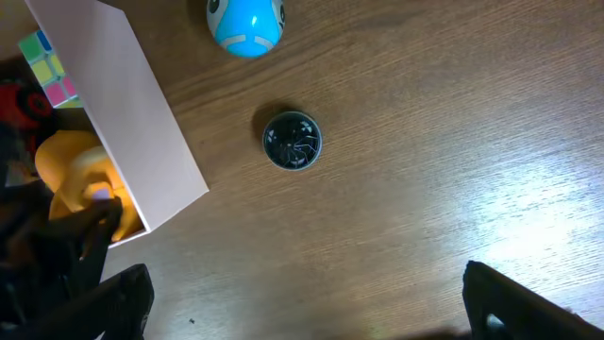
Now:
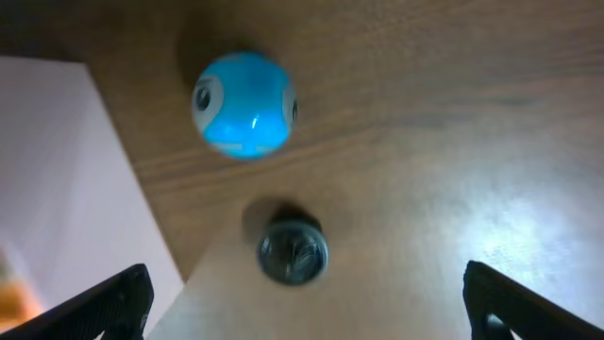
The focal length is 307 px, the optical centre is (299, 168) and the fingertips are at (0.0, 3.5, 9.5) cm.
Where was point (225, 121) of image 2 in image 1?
[230, 17]
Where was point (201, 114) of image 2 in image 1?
[212, 18]
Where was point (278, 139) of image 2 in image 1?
[273, 35]
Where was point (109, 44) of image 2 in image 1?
out of view
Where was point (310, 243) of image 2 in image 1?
[305, 126]
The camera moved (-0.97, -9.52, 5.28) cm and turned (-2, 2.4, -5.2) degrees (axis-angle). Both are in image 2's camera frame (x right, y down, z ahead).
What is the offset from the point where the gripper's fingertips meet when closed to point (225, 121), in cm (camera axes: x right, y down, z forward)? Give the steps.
Match in image 1: (230, 17)
Lens distortion: small
Corrected for the turn = (230, 17) rotated by (2, -2.4, 5.2) degrees = (230, -4)
Disparity in y = -4 - 121 = -125 px
Pixels from centre = -4 - 168 = -172 px
Depth = (focal length * move down - pixels from centre * move ahead) / disparity = (307 * (-9.52) - (-172) * 5.28) / (-125) = (-2922.64 - (-908.16)) / (-125) = -2014.48 / (-125) = 16.1 cm
Right of the camera = (x - centre x) * depth / focal length = (225 - 299) * 16.1 / 307 = -3.9 cm
Down from the camera = (y - centre y) * depth / focal length = (121 - 168) * 16.1 / 307 = -2.5 cm
Offset = (right, down, depth) - fingertips = (-3.9, -2.5, 16.1) - (0.0, 3.5, 9.5) = (-3.9, -6.0, 6.6) cm
Between the fingers? no
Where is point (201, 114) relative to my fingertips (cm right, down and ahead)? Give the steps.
Match in image 1: (212, 18)
Lens distortion: small
Corrected for the turn = (212, 18) rotated by (2, -2.4, 5.2) degrees = (211, -6)
Disparity in y = -6 - 114 = -120 px
Pixels from centre = -6 - 168 = -174 px
Depth = (focal length * move down - pixels from centre * move ahead) / disparity = (307 * (-9.52) - (-174) * 5.28) / (-120) = (-2922.64 - (-918.72)) / (-120) = -2003.92 / (-120) = 16.7 cm
Right of the camera = (x - centre x) * depth / focal length = (201 - 299) * 16.7 / 307 = -5.3 cm
Down from the camera = (y - centre y) * depth / focal length = (114 - 168) * 16.7 / 307 = -2.9 cm
Offset = (right, down, depth) - fingertips = (-5.3, -2.9, 16.7) - (0.0, 3.5, 9.5) = (-5.3, -6.4, 7.2) cm
Between the fingers? no
